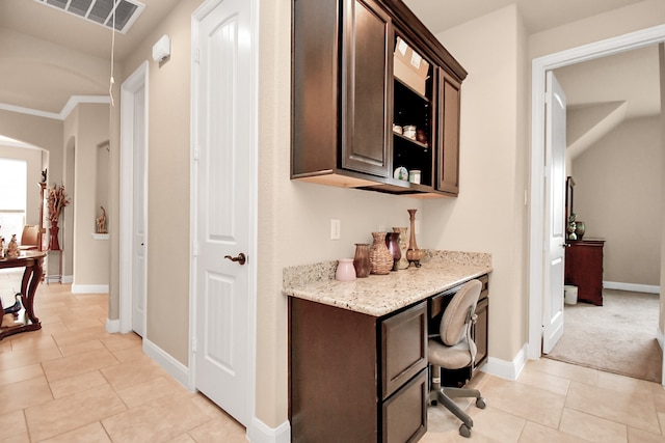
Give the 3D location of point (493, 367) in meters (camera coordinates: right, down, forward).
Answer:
(1.27, 1.16, 2.64)

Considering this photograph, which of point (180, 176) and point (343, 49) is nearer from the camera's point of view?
point (343, 49)

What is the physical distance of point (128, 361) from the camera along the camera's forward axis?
278 centimetres

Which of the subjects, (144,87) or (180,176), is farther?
(144,87)

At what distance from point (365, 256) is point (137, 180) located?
2608 mm

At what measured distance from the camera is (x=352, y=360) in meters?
1.47

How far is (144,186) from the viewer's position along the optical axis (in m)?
2.96

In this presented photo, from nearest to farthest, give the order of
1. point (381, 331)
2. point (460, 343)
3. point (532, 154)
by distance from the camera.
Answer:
point (381, 331) < point (460, 343) < point (532, 154)

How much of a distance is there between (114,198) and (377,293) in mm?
3106

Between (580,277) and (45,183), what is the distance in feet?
31.2

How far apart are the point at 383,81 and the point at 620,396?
8.65 feet

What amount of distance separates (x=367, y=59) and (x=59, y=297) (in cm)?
568

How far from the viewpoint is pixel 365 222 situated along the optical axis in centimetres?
231

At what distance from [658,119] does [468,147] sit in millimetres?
5319

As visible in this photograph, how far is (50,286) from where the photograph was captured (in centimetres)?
571

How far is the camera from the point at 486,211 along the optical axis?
2.72 metres

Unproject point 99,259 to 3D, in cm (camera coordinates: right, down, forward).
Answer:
(-377, 62, 541)

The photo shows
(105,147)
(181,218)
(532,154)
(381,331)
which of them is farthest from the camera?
(105,147)

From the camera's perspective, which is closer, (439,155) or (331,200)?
(331,200)

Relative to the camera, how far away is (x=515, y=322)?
2.67 metres

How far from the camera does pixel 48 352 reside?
2.95 m

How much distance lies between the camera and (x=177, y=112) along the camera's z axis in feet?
8.32

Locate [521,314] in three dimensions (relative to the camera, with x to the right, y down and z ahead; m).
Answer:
(1.58, 0.78, 2.80)
